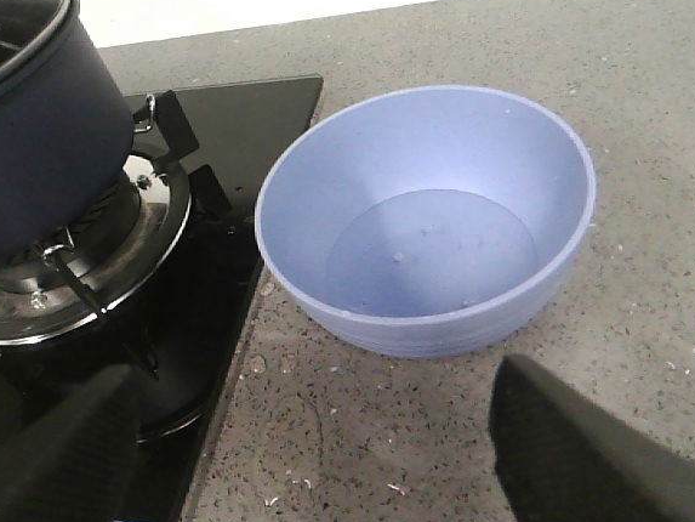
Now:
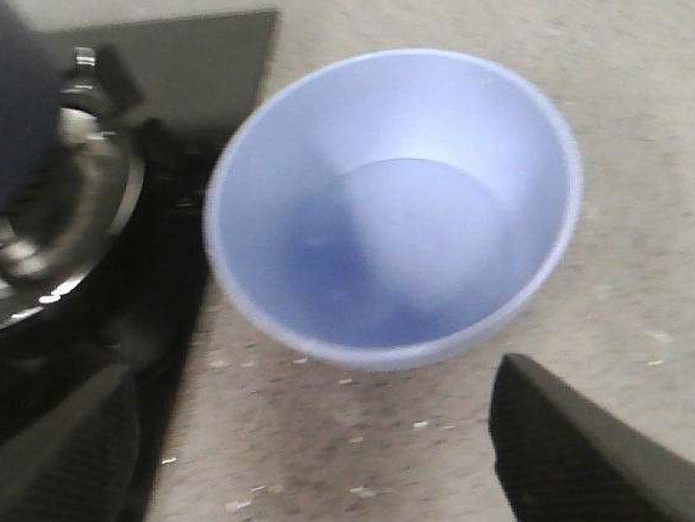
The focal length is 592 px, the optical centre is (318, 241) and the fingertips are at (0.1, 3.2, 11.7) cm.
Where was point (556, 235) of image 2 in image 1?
[574, 230]
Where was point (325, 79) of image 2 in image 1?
[361, 111]
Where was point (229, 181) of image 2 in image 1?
[273, 192]
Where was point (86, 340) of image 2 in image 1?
[136, 362]
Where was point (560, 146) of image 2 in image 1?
[579, 154]
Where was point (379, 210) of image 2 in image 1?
[410, 232]
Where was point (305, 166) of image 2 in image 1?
[342, 192]
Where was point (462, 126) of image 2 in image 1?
[487, 155]
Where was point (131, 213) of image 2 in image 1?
[177, 239]
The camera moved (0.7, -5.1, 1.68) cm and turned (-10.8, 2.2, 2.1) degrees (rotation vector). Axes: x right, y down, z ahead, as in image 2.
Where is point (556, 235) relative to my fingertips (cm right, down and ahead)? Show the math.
Match in image 1: (574, 230)
Lens distortion: small
Without the rotation = (574, 230) rotated by (10.8, -2.2, -2.1) degrees = (550, 109)
Parallax in y = 109 − 235 = -126 px
Pixels from centre = 109 − 241 = -132 px
Depth = (focal length × move down − pixels from centre × move ahead) / parallax = (592 × (-5.1) − (-132) × 1.68) / (-126) = (-3019.2 − (-221.76)) / (-126) = -2797.44 / (-126) = 22.2 cm
Right of the camera = (x − centre x) × depth / focal length = (556 − 318) × 22.2 / 592 = 8.9 cm
Down from the camera = (y − centre y) × depth / focal length = (235 − 241) × 22.2 / 592 = -0.2 cm
Offset = (right, down, depth) − fingertips = (8.9, -0.2, 22.2) − (0.1, 3.2, 11.7) = (8.8, -3.4, 10.5) cm
Is that point where the fingertips would close? no
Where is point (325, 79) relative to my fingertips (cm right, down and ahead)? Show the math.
Match in image 1: (361, 111)
Lens distortion: small
Without the rotation = (361, 111) rotated by (10.8, -2.2, -2.1) degrees = (333, -13)
Parallax in y = -13 − 79 = -92 px
Pixels from centre = -13 − 241 = -254 px
Depth = (focal length × move down − pixels from centre × move ahead) / parallax = (592 × (-5.1) − (-254) × 1.68) / (-92) = (-3019.2 − (-426.72)) / (-92) = -2592.48 / (-92) = 28.2 cm
Right of the camera = (x − centre x) × depth / focal length = (325 − 318) × 28.2 / 592 = 0.3 cm
Down from the camera = (y − centre y) × depth / focal length = (79 − 241) × 28.2 / 592 = -7.7 cm
Offset = (right, down, depth) − fingertips = (0.3, -7.7, 28.2) − (0.1, 3.2, 11.7) = (0.2, -10.9, 16.5) cm
Is that point where the fingertips would close? no
